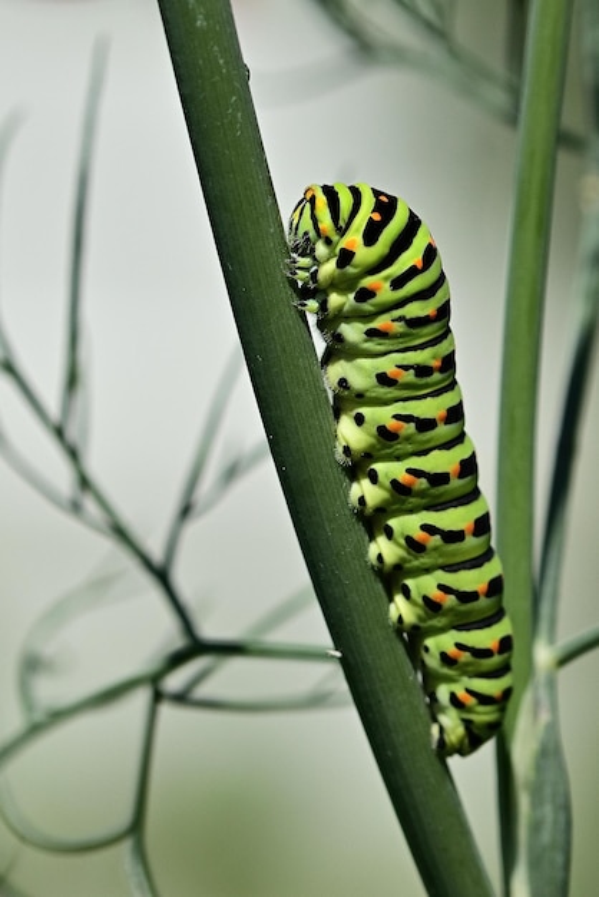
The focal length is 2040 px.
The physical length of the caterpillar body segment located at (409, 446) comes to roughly 0.040 m.
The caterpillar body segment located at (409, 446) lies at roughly 0.140 m from the camera.
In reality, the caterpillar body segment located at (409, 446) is 0.009 m wide.
